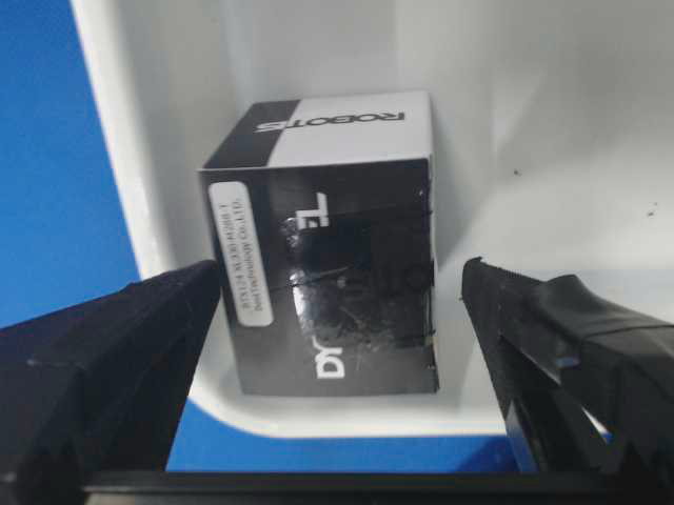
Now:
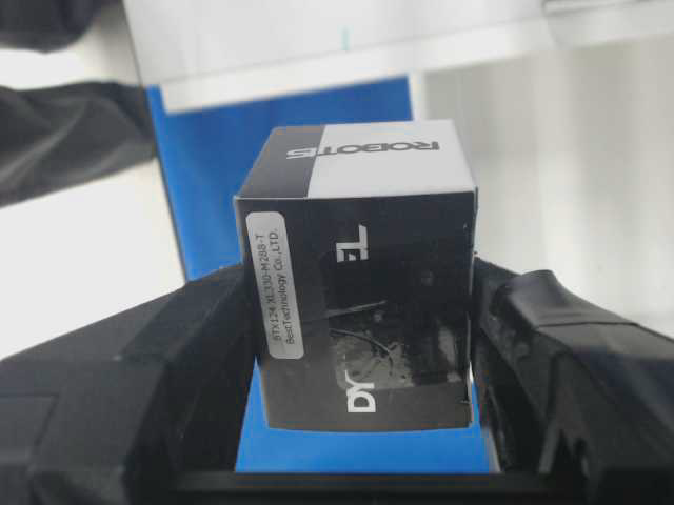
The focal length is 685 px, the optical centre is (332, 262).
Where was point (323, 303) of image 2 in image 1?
moved
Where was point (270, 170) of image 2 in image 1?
moved
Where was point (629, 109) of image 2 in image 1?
out of view
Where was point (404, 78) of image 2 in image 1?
out of view
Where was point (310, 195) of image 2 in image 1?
moved
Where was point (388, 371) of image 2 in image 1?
moved
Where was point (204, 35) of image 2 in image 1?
out of view
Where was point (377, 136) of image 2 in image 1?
moved
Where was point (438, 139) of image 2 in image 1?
moved
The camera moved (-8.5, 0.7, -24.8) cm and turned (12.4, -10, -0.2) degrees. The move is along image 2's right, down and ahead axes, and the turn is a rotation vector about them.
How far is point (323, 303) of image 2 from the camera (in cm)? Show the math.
In image 1: it moved, so can't triangulate
Depth ≈ 13.9 cm
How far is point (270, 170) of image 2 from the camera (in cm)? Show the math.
In image 1: it moved, so can't triangulate
Depth ≈ 14.2 cm
